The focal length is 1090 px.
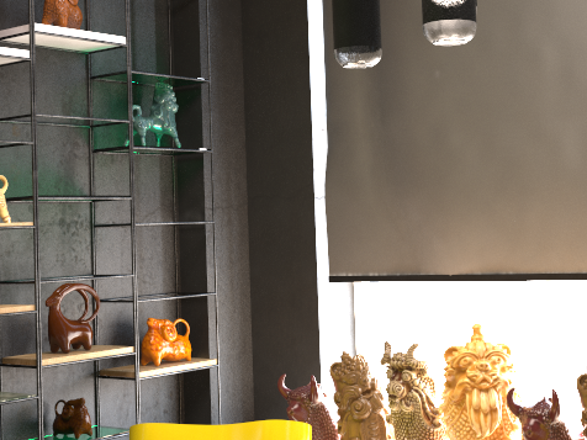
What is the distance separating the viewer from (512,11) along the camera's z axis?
14.9 feet

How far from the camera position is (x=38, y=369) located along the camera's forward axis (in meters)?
4.47

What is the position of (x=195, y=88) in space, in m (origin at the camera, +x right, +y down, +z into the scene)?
(-0.47, -0.64, 5.35)

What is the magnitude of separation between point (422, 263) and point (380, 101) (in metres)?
0.77

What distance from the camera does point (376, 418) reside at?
431cm

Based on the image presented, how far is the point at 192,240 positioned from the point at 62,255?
0.70m

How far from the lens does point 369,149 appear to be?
504 cm

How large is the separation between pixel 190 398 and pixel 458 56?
2105 mm

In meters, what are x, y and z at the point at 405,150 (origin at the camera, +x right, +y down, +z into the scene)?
(0.50, -0.31, 4.88)

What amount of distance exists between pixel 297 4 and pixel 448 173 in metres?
1.22

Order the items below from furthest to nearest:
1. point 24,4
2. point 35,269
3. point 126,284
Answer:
point 126,284, point 24,4, point 35,269

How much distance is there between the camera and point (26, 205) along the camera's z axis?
15.7 ft

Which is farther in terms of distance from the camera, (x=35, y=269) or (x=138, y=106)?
(x=138, y=106)

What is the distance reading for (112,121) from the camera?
4.79m

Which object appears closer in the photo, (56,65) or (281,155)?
(56,65)

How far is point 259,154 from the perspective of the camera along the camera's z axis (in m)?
5.48

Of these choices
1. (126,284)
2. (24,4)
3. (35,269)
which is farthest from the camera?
(126,284)

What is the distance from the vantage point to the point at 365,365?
14.3 feet

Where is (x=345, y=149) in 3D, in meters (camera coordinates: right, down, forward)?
(0.25, -0.33, 5.13)

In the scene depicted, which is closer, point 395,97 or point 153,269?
point 395,97

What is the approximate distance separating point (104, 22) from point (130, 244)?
104 centimetres

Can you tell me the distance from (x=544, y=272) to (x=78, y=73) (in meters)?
2.25

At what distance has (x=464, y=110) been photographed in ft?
15.4
